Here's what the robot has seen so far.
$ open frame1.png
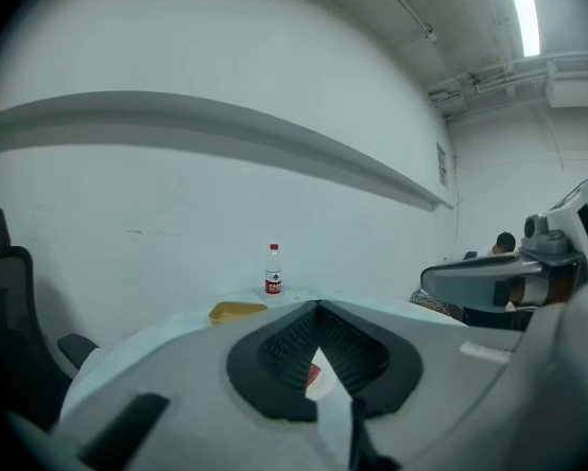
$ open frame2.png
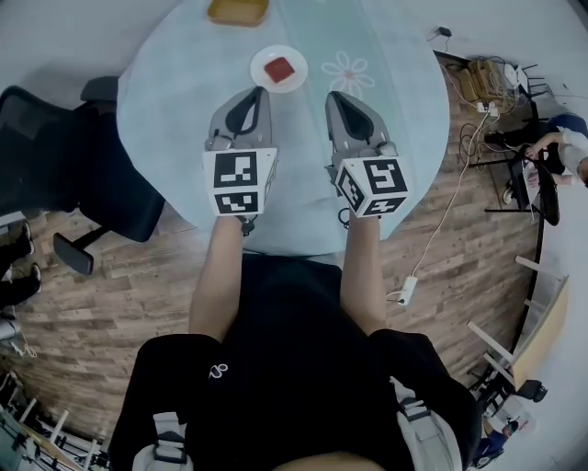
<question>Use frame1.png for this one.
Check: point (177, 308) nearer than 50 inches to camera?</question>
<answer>yes</answer>
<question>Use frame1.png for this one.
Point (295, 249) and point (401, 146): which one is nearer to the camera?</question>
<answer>point (295, 249)</answer>
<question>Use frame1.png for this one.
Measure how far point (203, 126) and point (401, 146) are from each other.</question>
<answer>about 53.9 inches</answer>
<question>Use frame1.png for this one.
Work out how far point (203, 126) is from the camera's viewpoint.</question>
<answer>about 24.0 inches</answer>
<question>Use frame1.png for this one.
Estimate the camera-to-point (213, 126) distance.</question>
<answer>about 24.8 inches</answer>
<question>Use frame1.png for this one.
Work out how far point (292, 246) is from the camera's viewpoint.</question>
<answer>about 33.0 inches</answer>
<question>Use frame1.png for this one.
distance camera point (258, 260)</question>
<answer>about 30.2 inches</answer>
